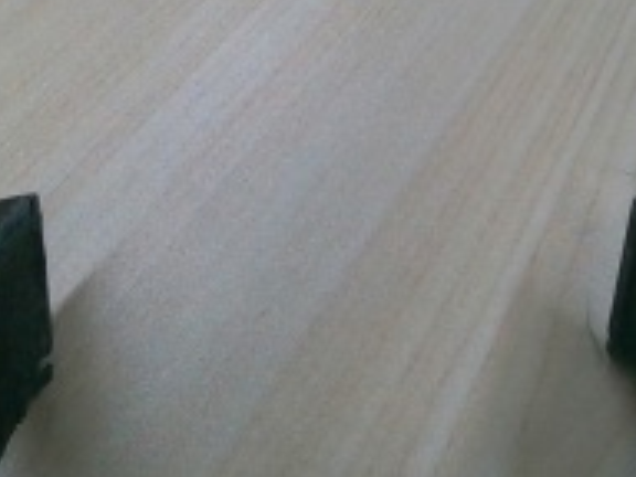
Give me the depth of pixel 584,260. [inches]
4.4 in
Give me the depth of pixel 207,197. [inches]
4.5 in
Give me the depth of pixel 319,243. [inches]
4.4 in
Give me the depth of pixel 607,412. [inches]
4.1 in
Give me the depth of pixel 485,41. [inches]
5.1 in
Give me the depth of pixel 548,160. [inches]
4.7 in
